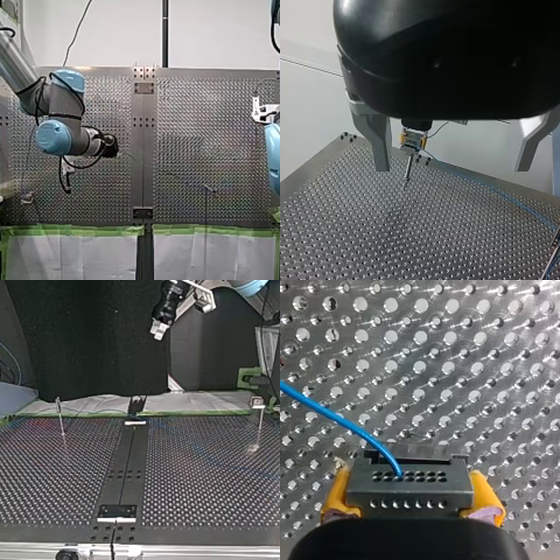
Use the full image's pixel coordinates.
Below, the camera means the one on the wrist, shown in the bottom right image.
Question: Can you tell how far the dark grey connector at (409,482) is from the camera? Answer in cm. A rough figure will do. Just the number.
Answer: 10

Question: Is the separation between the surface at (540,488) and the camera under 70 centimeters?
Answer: Yes

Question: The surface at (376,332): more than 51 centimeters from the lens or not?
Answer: No

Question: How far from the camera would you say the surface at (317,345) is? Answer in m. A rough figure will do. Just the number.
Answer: 0.23

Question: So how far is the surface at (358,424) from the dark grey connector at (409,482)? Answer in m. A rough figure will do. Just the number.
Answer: 0.15

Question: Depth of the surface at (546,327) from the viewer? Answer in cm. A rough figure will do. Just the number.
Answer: 23

